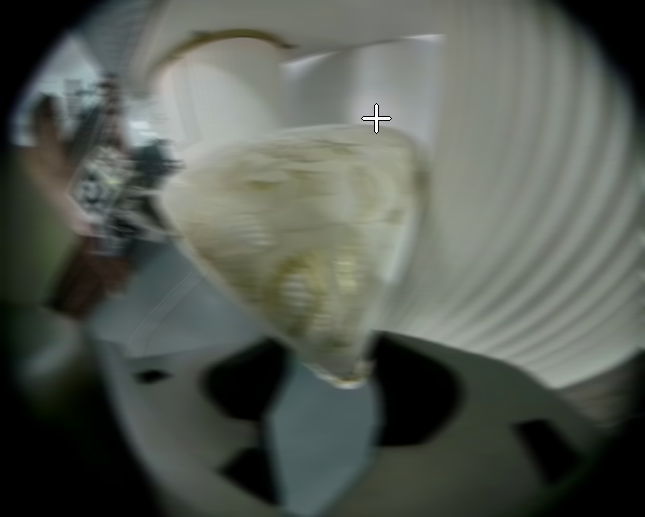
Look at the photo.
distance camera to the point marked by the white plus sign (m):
0.332
